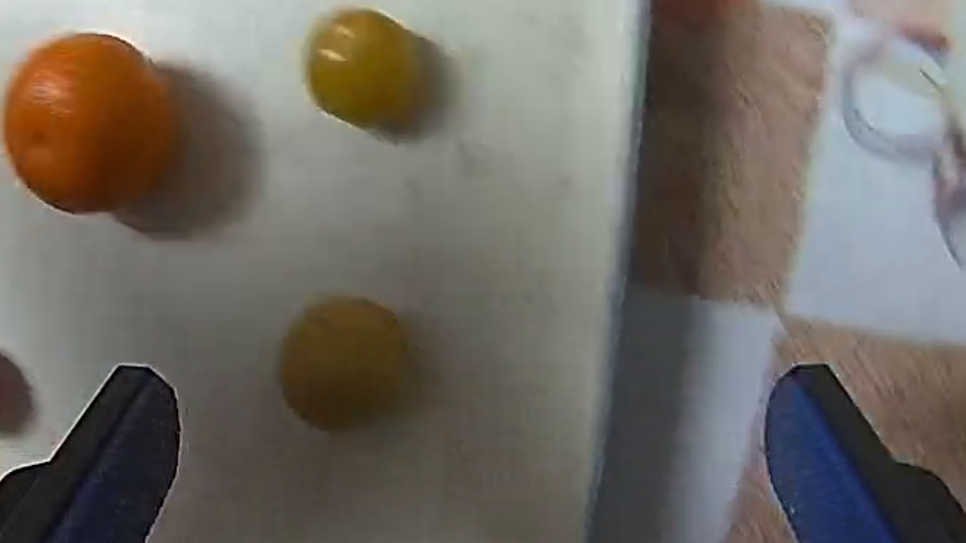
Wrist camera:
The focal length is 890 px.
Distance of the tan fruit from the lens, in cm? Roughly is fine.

16 cm.

